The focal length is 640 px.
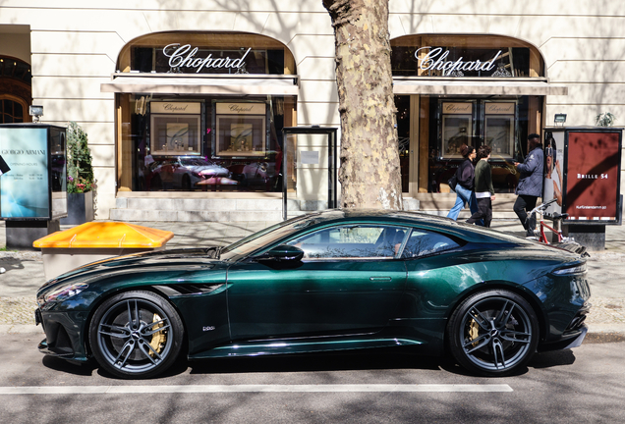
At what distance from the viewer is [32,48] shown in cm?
1448

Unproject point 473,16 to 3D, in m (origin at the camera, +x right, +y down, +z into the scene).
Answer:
(3.74, -4.56, 14.94)

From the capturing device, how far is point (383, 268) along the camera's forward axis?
4797 mm

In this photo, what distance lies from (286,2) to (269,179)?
4106 mm

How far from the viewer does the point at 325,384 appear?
4.70 metres

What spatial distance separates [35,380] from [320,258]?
7.55 ft

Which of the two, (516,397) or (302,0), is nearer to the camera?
(516,397)

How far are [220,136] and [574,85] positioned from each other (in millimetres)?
8334

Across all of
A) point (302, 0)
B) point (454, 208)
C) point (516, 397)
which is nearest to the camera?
point (516, 397)

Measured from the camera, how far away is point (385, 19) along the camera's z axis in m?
7.75

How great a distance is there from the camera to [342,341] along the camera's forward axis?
15.6 ft

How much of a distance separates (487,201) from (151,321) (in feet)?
23.5

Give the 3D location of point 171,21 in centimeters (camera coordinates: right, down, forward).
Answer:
(-323, -437, 1468)

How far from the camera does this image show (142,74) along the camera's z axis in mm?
14781

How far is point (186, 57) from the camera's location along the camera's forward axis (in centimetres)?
1489

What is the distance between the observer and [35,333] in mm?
6141

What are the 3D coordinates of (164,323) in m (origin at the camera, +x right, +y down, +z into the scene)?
(-1.09, 0.82, 4.71)

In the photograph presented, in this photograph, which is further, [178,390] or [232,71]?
[232,71]

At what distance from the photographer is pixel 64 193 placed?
432 inches

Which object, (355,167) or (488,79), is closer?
(355,167)

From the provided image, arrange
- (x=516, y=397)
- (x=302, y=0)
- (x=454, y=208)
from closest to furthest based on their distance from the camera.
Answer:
(x=516, y=397), (x=454, y=208), (x=302, y=0)

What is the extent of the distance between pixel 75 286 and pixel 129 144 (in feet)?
35.3

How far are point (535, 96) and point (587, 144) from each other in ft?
17.3
